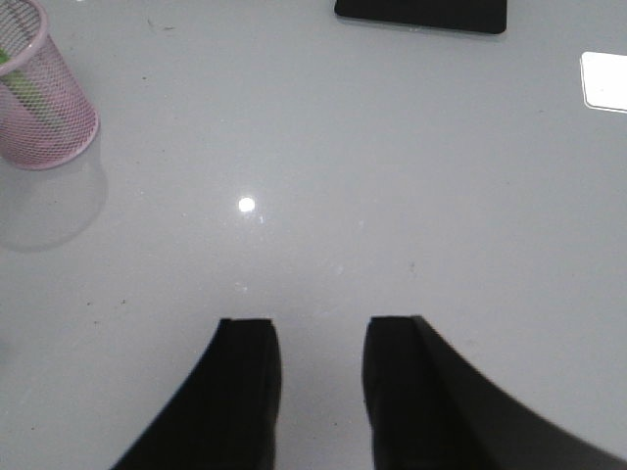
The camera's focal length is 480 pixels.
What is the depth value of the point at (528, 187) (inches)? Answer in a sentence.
The point at (528, 187) sits 14.6 in from the camera.
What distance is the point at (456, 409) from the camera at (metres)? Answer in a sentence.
From where the picture was taken, the point at (456, 409) is about 0.076 m away.
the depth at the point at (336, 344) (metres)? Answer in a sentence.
From where the picture was taken, the point at (336, 344) is about 0.314 m away.
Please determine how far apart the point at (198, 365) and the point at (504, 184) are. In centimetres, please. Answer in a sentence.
The point at (198, 365) and the point at (504, 184) sit about 33.3 cm from each other.
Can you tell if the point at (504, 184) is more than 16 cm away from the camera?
yes
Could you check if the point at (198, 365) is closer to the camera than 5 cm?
no
